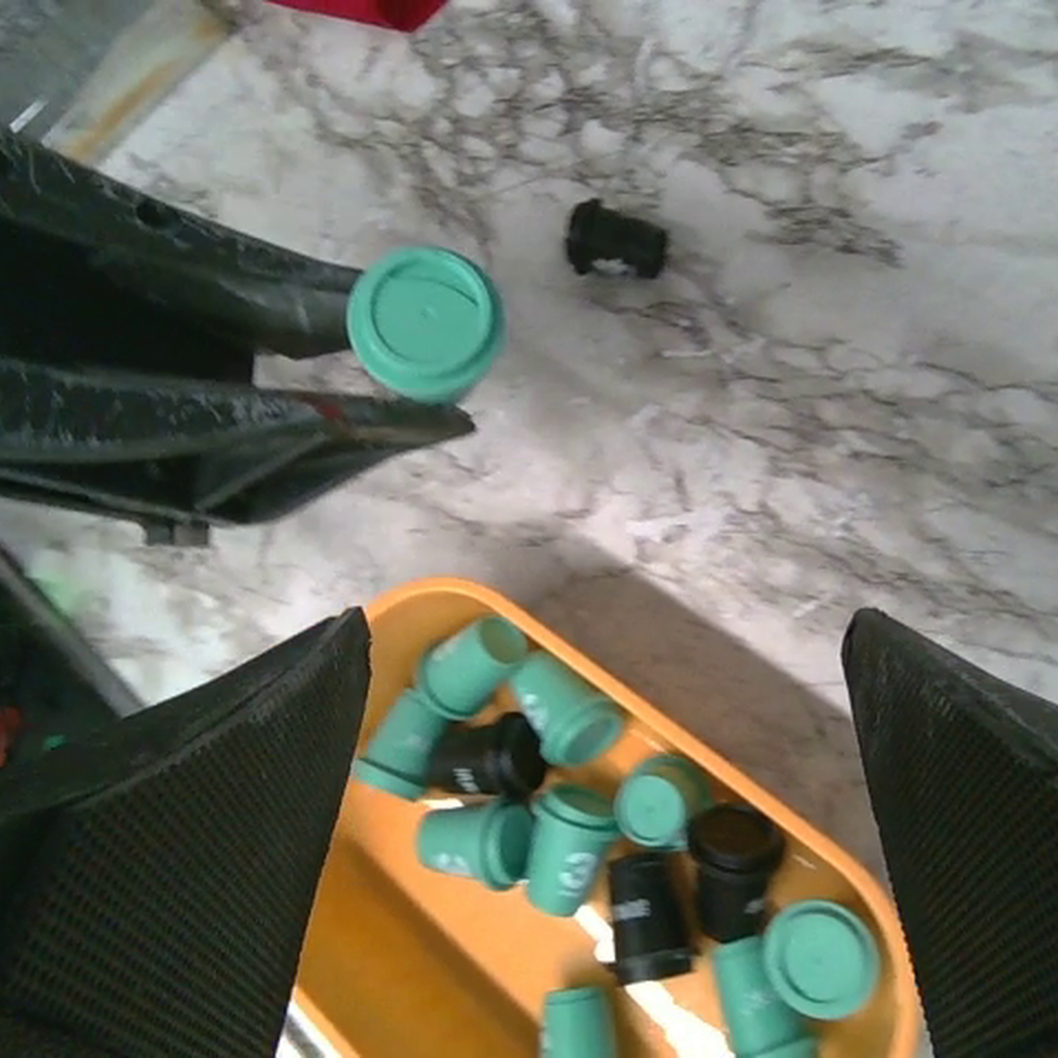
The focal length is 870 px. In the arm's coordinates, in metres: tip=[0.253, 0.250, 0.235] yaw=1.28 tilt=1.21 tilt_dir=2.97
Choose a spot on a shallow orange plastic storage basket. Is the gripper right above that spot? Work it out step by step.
Shallow orange plastic storage basket: pixel (426, 964)
Where the gripper would land: (773, 740)
Error right in the picture ≈ -0.148 m
Error up in the picture ≈ -0.087 m
Picture right, in the arm's axes = (cos(yaw), sin(yaw)) = (cos(1.28), sin(1.28)) = (0.287, 0.958)
Picture up, in the arm's axes = (-sin(yaw), cos(yaw)) = (-0.958, 0.287)
Move = error right × picture right + error up × picture up = -0.148 × (0.287, 0.958) + (-0.087) × (-0.958, 0.287) = (0.041, -0.167) m
Target = tip + move = (0.253, 0.250) + (0.041, -0.167) = (0.294, 0.083) m
Length of the move = √(0.041² + (-0.167)²) = 0.172 m
Lined up (within 0.02 m)? 0.172 ≥ 0.02, so no
